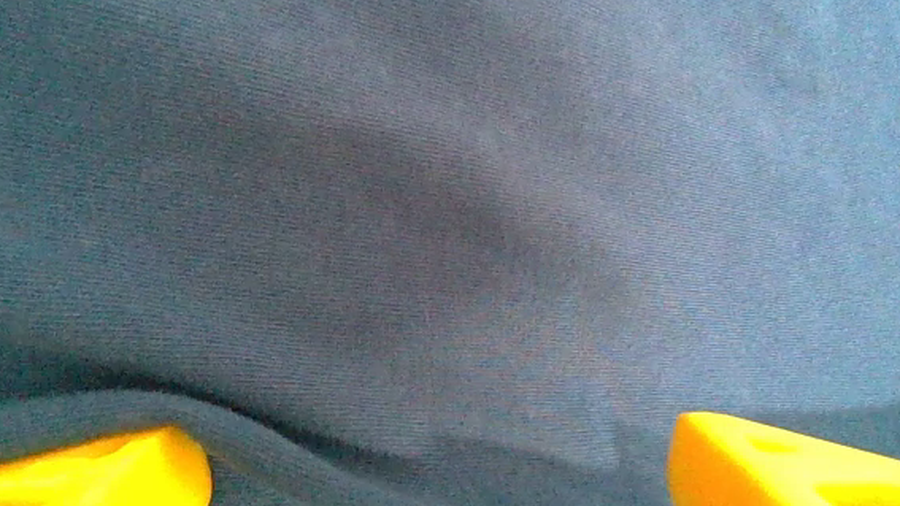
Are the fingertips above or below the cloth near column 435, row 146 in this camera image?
below
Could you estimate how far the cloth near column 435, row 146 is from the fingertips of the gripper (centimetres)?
4.9 cm
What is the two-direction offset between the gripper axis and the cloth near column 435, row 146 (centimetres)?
right 0.1 cm / up 3.5 cm
